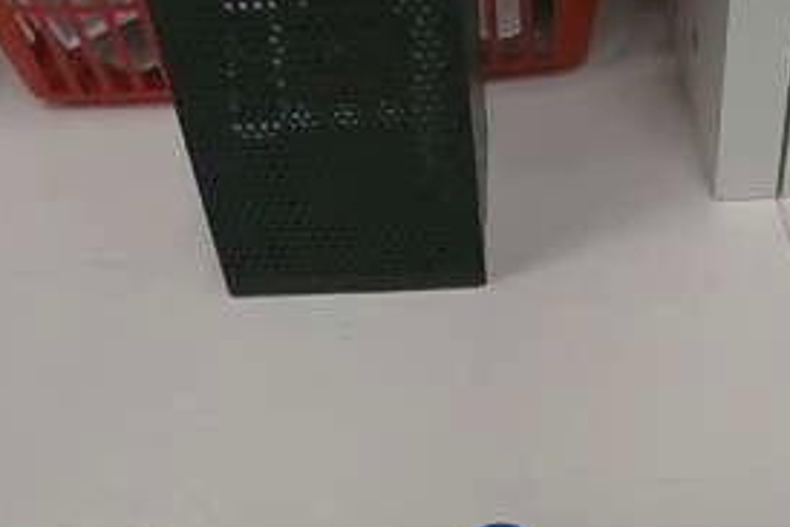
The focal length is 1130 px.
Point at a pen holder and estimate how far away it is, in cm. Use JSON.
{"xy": [315, 21], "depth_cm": 25.5}
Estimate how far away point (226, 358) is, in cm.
29.4
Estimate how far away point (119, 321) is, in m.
0.307
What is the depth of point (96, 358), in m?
0.297
